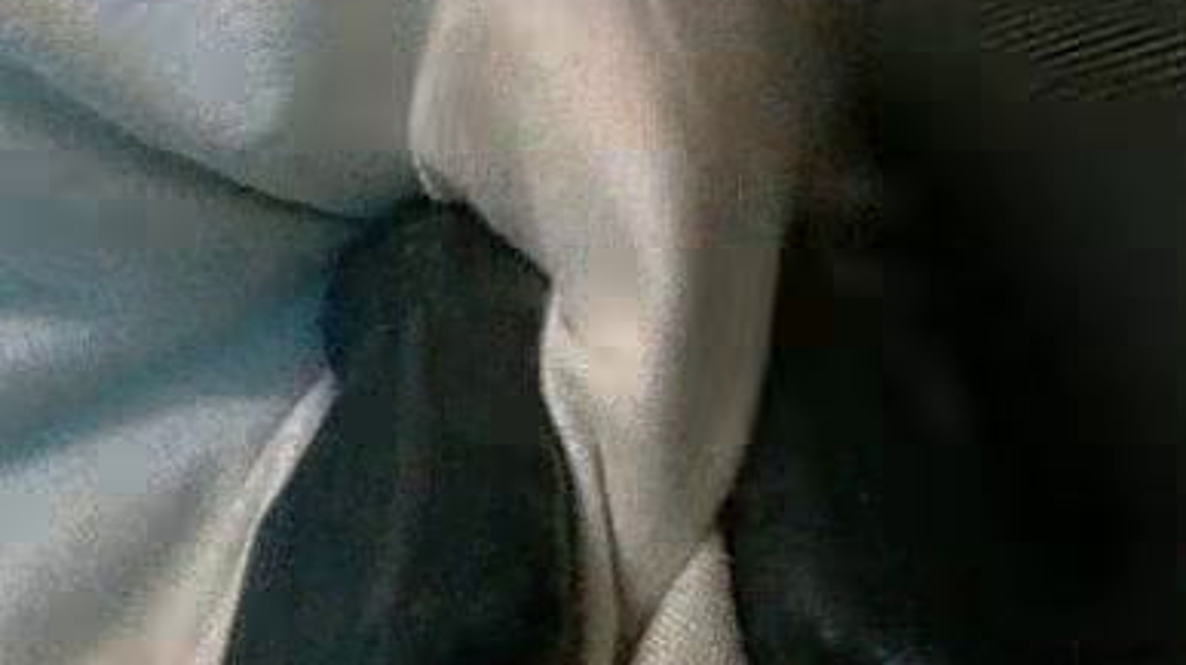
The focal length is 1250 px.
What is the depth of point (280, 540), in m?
0.065
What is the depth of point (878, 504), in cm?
6.1
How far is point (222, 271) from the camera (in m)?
0.088
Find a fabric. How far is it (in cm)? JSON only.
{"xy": [406, 629], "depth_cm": 5.7}
